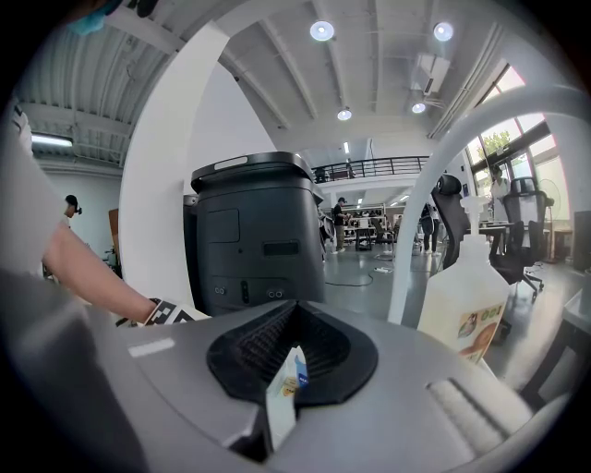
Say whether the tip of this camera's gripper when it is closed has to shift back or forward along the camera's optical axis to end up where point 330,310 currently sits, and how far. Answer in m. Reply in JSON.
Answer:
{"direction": "back", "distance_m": 0.019}

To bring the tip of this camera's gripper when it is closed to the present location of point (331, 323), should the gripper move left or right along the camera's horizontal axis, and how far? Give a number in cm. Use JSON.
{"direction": "right", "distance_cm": 2.6}

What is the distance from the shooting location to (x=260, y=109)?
162.08 inches

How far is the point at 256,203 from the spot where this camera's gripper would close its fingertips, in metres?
0.421

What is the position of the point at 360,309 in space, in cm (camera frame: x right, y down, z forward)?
(60.2, 75.7, 119.3)

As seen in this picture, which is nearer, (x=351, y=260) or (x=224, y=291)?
(x=224, y=291)

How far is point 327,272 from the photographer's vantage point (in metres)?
2.493

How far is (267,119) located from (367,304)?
21.470 feet

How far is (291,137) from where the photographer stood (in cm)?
532.1

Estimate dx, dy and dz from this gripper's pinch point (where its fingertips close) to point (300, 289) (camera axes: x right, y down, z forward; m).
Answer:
(0.013, 0.150, 0.359)

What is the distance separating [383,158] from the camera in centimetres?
457.1

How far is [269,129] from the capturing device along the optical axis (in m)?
5.022

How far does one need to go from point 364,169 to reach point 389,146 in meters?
1.380

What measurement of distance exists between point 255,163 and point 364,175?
581.9 cm

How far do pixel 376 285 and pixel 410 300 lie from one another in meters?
0.523

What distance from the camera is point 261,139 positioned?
8.141ft

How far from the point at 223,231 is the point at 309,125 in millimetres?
6312

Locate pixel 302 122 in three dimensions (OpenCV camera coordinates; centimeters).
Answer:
(14.8, -467.5, 506.9)

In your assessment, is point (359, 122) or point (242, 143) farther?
point (359, 122)

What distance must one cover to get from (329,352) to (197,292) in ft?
2.334

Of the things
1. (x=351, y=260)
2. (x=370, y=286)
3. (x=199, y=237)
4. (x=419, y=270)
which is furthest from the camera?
(x=351, y=260)

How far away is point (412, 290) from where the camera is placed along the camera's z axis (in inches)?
52.29

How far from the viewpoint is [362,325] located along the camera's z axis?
0.065 meters

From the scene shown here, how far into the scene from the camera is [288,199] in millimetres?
478

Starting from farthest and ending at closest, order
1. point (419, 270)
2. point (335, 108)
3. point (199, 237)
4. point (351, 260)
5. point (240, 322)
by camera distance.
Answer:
point (335, 108)
point (351, 260)
point (419, 270)
point (199, 237)
point (240, 322)

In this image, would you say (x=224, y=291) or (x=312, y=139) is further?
(x=312, y=139)

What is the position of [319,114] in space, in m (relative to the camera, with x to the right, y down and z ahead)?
(0.815, -4.776, 4.643)
